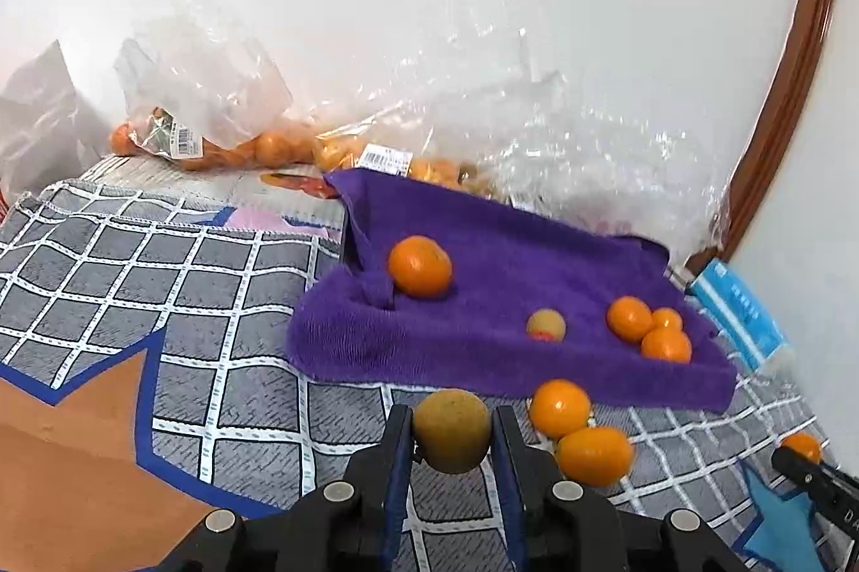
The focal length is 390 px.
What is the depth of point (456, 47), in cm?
34.2
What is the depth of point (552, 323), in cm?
24.6
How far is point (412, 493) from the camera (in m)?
0.148
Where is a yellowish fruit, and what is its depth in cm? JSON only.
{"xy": [451, 429], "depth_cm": 10.6}
